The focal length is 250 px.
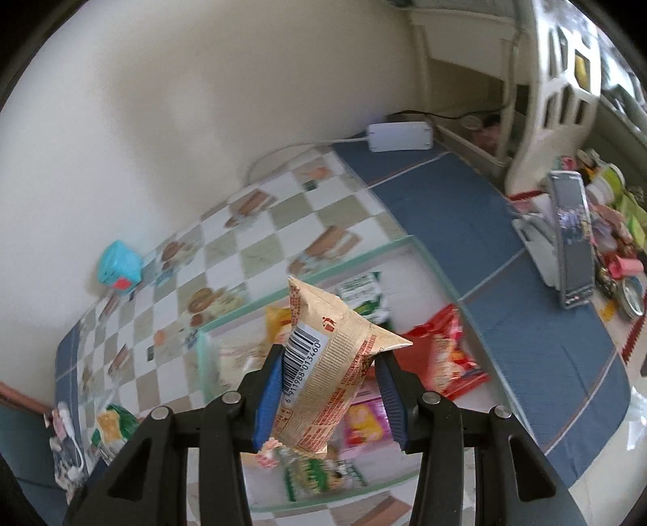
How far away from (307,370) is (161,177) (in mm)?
457

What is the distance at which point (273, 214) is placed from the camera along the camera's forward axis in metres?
0.391

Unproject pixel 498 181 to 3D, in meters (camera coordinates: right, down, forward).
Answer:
(0.302, -0.185, 0.338)

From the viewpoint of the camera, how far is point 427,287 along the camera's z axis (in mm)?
268

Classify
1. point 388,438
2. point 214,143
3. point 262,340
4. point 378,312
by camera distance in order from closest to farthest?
point 388,438 < point 378,312 < point 262,340 < point 214,143

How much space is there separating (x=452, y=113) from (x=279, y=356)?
2.023 ft

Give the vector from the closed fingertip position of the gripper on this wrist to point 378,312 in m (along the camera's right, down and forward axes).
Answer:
(0.047, -0.011, 0.106)

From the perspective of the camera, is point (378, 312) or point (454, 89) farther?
point (454, 89)

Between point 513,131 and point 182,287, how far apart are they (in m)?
0.626

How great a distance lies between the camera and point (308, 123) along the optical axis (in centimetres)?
40.1

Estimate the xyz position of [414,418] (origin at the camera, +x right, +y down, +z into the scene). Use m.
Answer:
(0.028, 0.043, 0.068)

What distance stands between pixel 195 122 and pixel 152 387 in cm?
44.1

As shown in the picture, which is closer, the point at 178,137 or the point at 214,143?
the point at 178,137

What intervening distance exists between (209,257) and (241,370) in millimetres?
218

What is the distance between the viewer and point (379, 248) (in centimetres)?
27.8

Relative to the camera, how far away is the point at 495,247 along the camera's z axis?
0.271 m

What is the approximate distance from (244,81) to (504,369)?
1.786 feet

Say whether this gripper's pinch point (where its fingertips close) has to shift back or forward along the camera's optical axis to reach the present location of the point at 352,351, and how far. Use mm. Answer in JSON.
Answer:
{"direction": "back", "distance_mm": 23}

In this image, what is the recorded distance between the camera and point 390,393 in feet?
0.288

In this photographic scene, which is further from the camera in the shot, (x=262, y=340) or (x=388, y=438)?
(x=262, y=340)

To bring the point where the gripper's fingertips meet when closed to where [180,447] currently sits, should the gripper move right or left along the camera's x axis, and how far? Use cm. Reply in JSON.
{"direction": "left", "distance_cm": 5.1}

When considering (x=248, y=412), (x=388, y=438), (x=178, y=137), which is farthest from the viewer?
(x=178, y=137)

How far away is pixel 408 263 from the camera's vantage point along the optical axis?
0.944 ft

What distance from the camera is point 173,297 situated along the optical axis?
14.40 inches

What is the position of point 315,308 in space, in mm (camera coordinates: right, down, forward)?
(-6, 11, 111)

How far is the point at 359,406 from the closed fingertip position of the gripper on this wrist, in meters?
0.097

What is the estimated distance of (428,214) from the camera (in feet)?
1.047
